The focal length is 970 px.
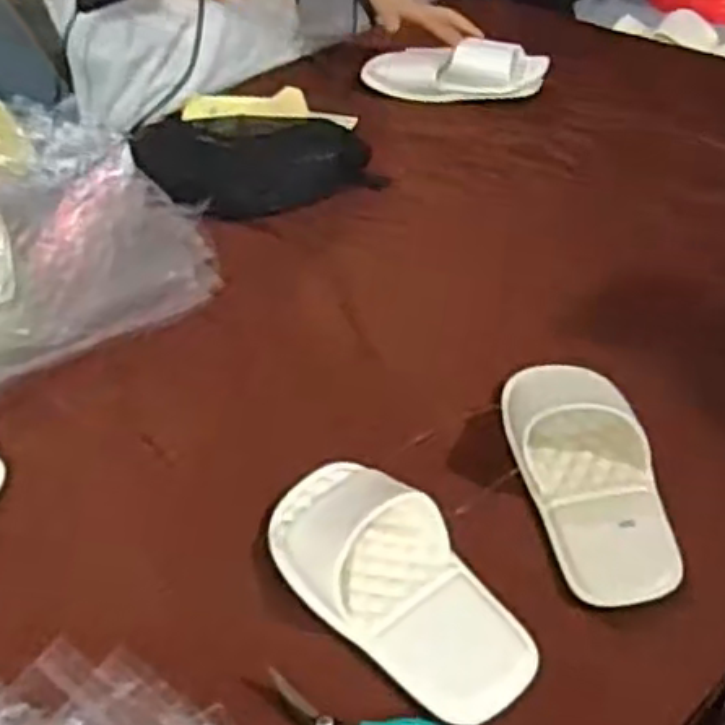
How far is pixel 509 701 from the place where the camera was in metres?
0.580

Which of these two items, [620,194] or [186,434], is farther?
[620,194]

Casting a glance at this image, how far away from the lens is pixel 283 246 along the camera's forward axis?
98.1 centimetres

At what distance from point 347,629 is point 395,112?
748 millimetres

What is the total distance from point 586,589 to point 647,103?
29.27 inches

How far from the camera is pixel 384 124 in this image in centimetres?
118.3

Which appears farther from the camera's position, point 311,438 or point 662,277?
point 662,277

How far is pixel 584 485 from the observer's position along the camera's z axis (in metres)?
0.692

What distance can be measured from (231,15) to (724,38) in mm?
748

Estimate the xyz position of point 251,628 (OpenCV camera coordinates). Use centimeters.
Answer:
(-6.8, 17.2, 65.7)

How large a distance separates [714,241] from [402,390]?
1.276 feet

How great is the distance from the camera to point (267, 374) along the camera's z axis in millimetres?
824

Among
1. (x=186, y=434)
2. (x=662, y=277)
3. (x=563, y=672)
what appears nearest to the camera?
(x=563, y=672)

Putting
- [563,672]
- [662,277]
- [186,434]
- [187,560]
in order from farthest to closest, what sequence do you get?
[662,277]
[186,434]
[187,560]
[563,672]

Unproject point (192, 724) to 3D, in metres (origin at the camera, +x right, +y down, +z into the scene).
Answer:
(-0.096, 0.213, 0.604)

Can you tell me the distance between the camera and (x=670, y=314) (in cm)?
91.0

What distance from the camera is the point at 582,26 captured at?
4.824 feet

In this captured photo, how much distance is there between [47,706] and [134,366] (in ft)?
1.044

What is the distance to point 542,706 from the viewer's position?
22.54 inches

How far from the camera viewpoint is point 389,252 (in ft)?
3.104

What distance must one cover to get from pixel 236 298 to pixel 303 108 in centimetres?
42.9

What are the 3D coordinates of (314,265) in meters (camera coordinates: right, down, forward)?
(-0.042, -0.094, 0.946)

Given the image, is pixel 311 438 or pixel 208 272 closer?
pixel 311 438
